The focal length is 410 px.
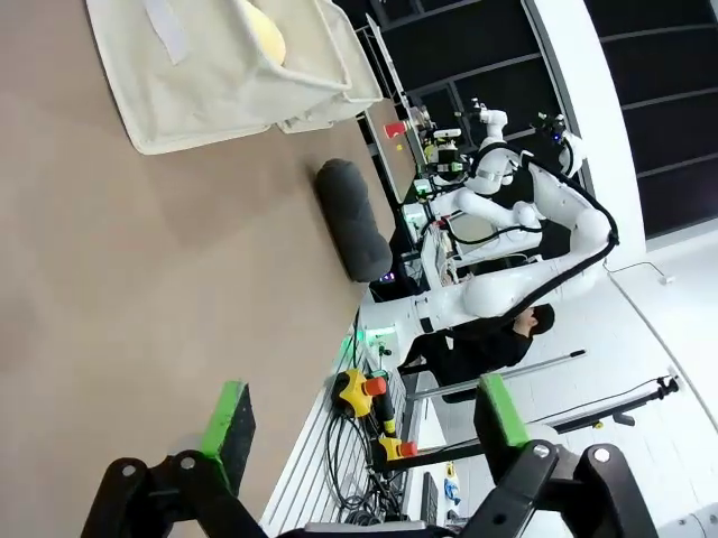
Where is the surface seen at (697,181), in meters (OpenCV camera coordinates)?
(4.083, -1.137, 3.568)

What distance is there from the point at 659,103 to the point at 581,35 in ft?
3.887

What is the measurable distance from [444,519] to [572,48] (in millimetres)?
4567

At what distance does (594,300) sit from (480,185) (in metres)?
3.327

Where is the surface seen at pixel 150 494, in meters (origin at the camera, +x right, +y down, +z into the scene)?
(-0.056, 0.059, 0.088)

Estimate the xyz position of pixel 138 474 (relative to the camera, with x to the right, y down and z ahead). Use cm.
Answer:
(-5.9, 5.4, 8.9)

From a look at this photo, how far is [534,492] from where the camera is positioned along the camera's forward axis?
0.270 feet

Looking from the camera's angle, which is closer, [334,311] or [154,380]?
[154,380]

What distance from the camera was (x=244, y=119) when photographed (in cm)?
35.8

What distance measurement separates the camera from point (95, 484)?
181mm

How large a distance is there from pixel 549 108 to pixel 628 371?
121.42 inches

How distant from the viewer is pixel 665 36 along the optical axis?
3.049m

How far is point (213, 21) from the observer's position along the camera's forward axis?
0.786 feet

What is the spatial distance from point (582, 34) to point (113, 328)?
493.9cm

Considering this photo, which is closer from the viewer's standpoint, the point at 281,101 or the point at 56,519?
the point at 56,519

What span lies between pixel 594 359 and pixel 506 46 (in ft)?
11.463

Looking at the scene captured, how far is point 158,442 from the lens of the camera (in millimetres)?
239

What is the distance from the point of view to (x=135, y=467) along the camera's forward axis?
9.2cm

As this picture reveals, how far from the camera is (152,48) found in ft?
0.836

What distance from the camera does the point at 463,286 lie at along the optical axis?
40.59 inches

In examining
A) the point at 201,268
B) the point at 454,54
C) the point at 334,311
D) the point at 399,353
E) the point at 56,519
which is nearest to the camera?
the point at 56,519

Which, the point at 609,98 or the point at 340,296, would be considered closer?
the point at 340,296

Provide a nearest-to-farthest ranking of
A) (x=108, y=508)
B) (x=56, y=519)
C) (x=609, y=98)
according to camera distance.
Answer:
1. (x=108, y=508)
2. (x=56, y=519)
3. (x=609, y=98)
